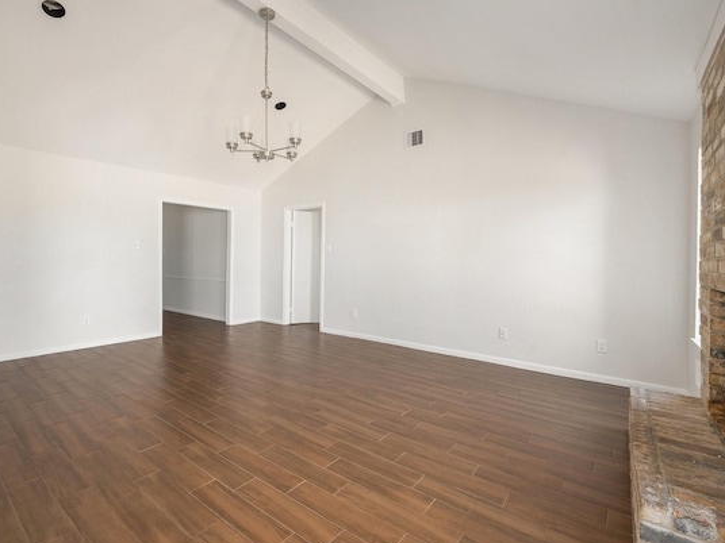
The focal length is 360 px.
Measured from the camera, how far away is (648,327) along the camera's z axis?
3.61 meters

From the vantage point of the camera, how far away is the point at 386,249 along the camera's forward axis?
5.20 meters

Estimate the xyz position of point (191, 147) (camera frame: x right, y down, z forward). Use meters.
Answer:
(-2.39, -1.72, 4.91)

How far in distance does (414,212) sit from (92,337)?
4584 millimetres

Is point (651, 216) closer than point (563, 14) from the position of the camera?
No

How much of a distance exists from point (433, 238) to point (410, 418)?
8.46 ft

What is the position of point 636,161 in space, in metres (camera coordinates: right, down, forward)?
(2.55, -1.03, 3.61)

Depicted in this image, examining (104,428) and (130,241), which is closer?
(104,428)

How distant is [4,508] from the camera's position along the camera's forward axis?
1.60 m

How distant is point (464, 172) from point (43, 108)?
15.3 ft

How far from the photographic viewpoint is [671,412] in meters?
2.13

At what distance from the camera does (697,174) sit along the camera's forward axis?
126 inches

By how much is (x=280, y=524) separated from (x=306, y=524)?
0.12 metres

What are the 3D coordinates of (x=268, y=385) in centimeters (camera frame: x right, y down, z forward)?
(-90, 108, 337)

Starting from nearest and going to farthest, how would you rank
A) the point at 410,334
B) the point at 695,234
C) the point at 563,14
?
1. the point at 563,14
2. the point at 695,234
3. the point at 410,334

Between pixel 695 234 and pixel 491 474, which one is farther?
pixel 695 234

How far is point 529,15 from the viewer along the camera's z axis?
2.50 metres

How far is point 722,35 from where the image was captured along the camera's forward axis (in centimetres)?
198

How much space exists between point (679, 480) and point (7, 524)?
2821 mm

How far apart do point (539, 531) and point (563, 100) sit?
12.6ft

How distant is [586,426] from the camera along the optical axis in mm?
2801

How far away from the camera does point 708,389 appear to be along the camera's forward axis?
2166 mm

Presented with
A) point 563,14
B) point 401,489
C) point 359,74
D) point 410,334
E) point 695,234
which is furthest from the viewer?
point 410,334
